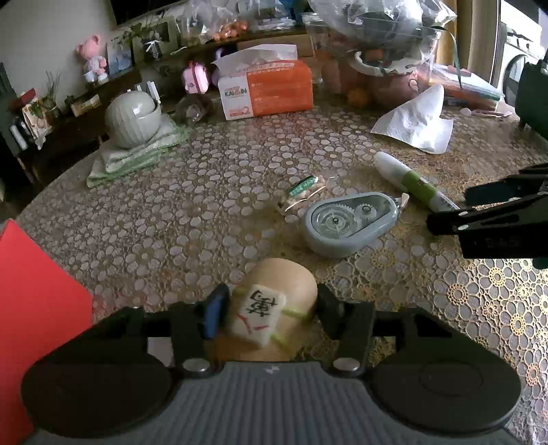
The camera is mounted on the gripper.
the mahjong-tile charm at (x=267, y=313) ↔ the correction tape dispenser at (x=349, y=223) distance	4.2 inches
nearest pick (the table at (x=171, y=212), the point at (x=313, y=271))	the point at (x=313, y=271)
the correction tape dispenser at (x=349, y=223) vs the point at (x=118, y=103) closest	the correction tape dispenser at (x=349, y=223)
the point at (x=380, y=308) depth (from camera)	6.1 inches
direct distance the table at (x=171, y=212)–the point at (x=118, y=103)	8.3 inches
distance camera to the point at (x=177, y=39)	48.4 inches
lens-to-mahjong-tile charm at (x=267, y=313) distance	4.3 inches
depth reading for the point at (x=412, y=284)	6.3 inches
